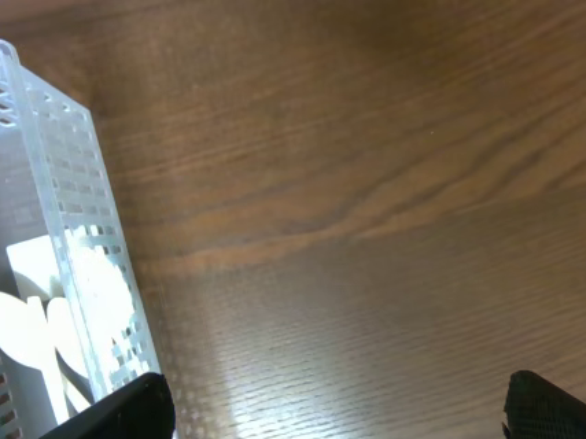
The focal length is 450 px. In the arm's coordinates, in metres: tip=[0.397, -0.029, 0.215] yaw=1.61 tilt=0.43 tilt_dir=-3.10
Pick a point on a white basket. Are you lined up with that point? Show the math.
White basket: at (3, 183)
Where the gripper would land: (332, 293)
Gap right in the picture ≈ -0.238 m
Gap up in the picture ≈ 0.078 m
Picture right, in the arm's axes = (cos(yaw), sin(yaw)) = (cos(1.61), sin(1.61)) = (-0.039, 0.999)
Picture up, in the arm's axes = (-sin(yaw), cos(yaw)) = (-0.999, -0.039)
Move = gap right · picture right + gap up · picture up = -0.238 · (-0.039, 0.999) + 0.078 · (-0.999, -0.039) = (-0.069, -0.241) m
Target = tip + move = (0.397, -0.029) + (-0.069, -0.241) = (0.328, -0.270) m
Distance to move = √((-0.069)² + (-0.241)²) = 0.251 m
Lined up (within 0.02 m)? 0.251 ≥ 0.02, so no
